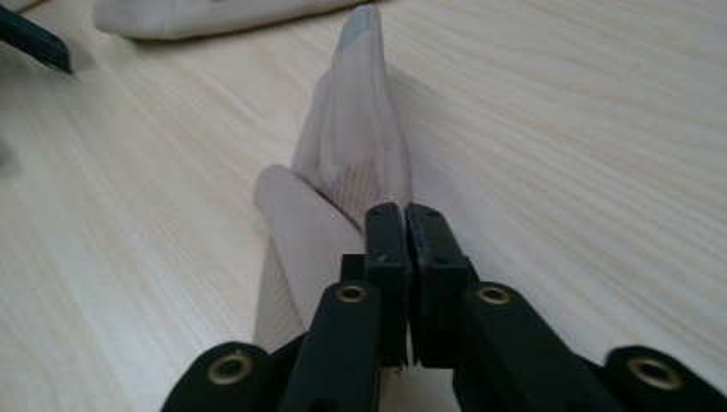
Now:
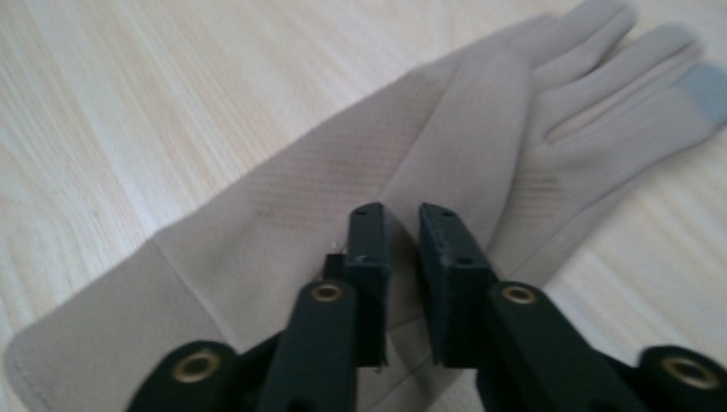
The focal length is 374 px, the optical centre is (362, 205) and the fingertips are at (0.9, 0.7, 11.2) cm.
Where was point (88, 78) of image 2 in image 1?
[63, 241]
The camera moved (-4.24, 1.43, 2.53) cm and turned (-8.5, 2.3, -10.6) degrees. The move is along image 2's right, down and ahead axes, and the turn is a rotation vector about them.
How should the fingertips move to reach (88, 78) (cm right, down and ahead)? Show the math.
Match in image 1: (63, 241)
Lens distortion: small
Without the rotation = (63, 241) rotated by (8.5, -2.3, 10.6) degrees = (39, 127)
Parallax in x = 39 - 88 = -49 px
Pixels from centre = 39 - 362 = -323 px
Depth = (focal length * move right - pixels from centre * move ahead) / parallax = (374 * (-4.24) - (-323) * 2.53) / (-49) = (-1585.76 - (-817.19)) / (-49) = -768.57 / (-49) = 15.7 cm
Right of the camera = (x - centre x) * depth / focal length = (88 - 362) * 15.7 / 374 = -11.5 cm
Down from the camera = (y - centre y) * depth / focal length = (78 - 205) * 15.7 / 374 = -5.3 cm
From the fingertips = (right, down, depth) - fingertips = (-11.5, -5.3, 15.7) - (0.9, 0.7, 11.2) = (-12.4, -6.0, 4.5) cm
Is that point where the fingertips would close? no
